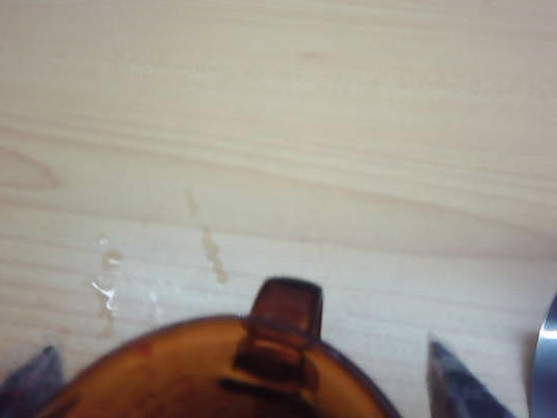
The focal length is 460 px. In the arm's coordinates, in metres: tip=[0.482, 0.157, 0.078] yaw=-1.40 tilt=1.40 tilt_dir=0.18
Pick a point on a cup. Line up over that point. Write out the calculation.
Cup: pixel (220, 377)
Going straight down, the gripper lands at: (243, 351)
Error right in the picture ≈ -0.002 m
Error up in the picture ≈ -0.011 m
Picture right, in the arm's axes = (cos(yaw), sin(yaw)) = (cos(-1.40), sin(-1.40)) = (0.170, -0.985)
Picture up, in the arm's axes = (-sin(yaw), cos(yaw)) = (0.985, 0.170)
Move = error right × picture right + error up × picture up = -0.002 × (0.170, -0.985) + (-0.011) × (0.985, 0.170) = (-0.011, 0.000) m
New position = tip + move = (0.482, 0.157) + (-0.011, 0.000) = (0.471, 0.157) m
Distance to move = √((-0.011)² + 0.000²) = 0.011 m
Lined up to begin with (within 0.02 m)? 0.011 < 0.02, so yes
